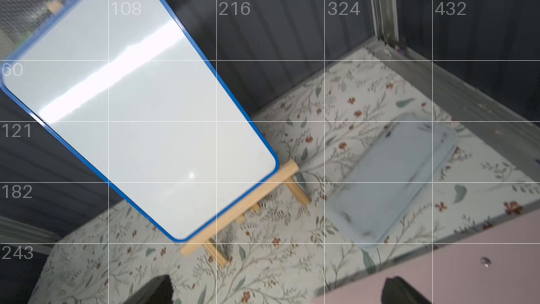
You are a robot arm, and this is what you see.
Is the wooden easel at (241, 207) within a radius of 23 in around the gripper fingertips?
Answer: Yes.
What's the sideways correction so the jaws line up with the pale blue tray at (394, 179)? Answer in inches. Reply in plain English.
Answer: For the fingers to line up with the pale blue tray at (394, 179), the hand should shift 6.2 in to the right.
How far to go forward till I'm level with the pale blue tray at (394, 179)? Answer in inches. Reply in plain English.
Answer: To be level with the pale blue tray at (394, 179), the gripper must still advance 8.0 in.
